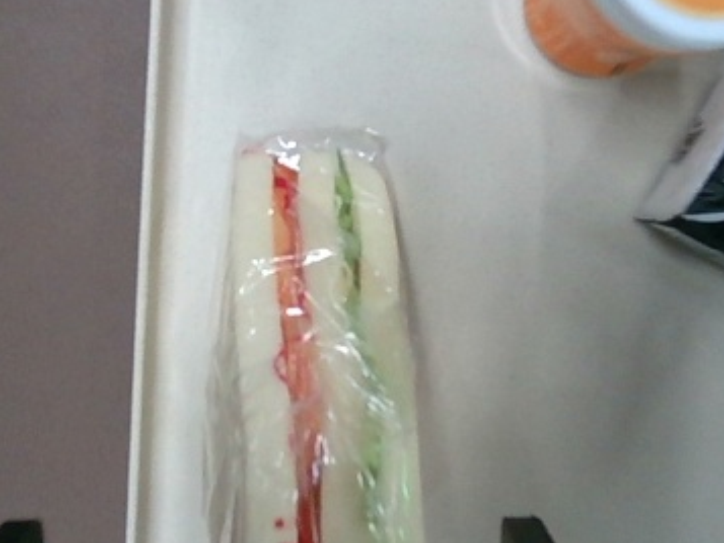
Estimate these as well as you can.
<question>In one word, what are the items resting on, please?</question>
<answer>Tray</answer>
<question>Need depth of point [256, 428] from the camera. [millimeters] Answer in a sentence.</question>
<answer>The distance between the lens and point [256, 428] is 180 millimetres.</answer>
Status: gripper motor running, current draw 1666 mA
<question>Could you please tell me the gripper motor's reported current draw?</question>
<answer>1666 mA</answer>
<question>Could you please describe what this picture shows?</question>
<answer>A sandwich with red and green fillings, wrapped in clear plastic, lies on a pale tray, with part of an orange container with a white rim and a black and white item at the right.</answer>
